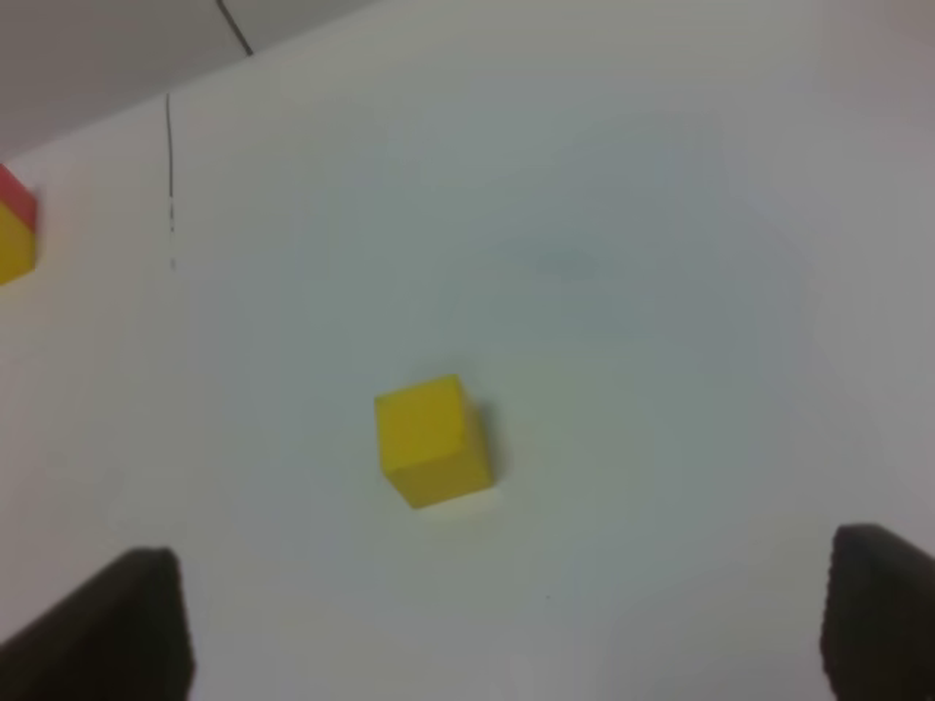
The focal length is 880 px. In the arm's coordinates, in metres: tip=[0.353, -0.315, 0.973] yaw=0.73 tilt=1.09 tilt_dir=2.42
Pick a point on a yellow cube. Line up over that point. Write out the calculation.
Yellow cube: pixel (430, 440)
Spot straight below the gripper: below the picture
Gap right in the picture ≈ -0.068 m
Gap up in the picture ≈ 0.164 m
Picture right, in the arm's axes = (cos(yaw), sin(yaw)) = (cos(0.73), sin(0.73)) = (0.745, 0.667)
Picture up, in the arm's axes = (-sin(yaw), cos(yaw)) = (-0.667, 0.745)
Move = gap right × picture right + gap up × picture up = -0.068 × (0.745, 0.667) + 0.164 × (-0.667, 0.745) = (-0.160, 0.077) m
Target = tip + move = (0.353, -0.315) + (-0.160, 0.077) = (0.193, -0.238) m
Length of the move = √((-0.160)² + 0.077²) = 0.178 m
Lined up before moving (within 0.02 m)? 0.178 ≥ 0.02, so no
